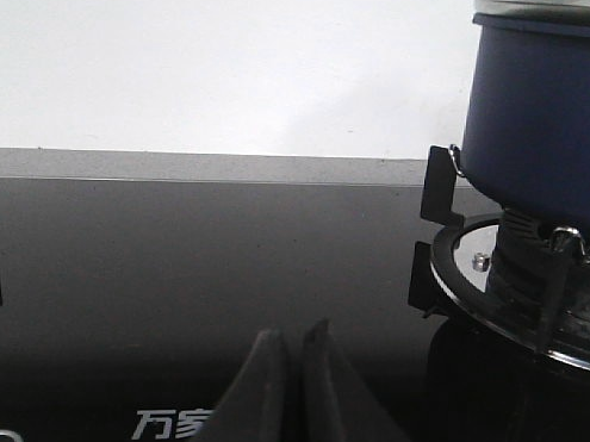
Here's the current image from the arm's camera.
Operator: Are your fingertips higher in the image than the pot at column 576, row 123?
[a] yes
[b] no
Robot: [b] no
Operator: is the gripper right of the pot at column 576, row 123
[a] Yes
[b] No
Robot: [b] No
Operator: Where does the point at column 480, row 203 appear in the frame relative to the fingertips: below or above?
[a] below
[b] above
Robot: [b] above
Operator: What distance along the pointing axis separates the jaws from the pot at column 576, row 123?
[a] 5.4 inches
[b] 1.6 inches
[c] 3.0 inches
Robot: [a] 5.4 inches
